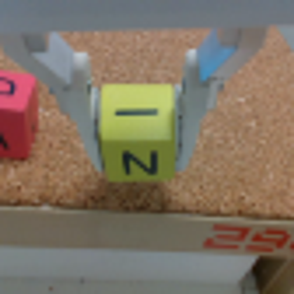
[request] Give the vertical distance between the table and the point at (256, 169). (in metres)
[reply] 0.000
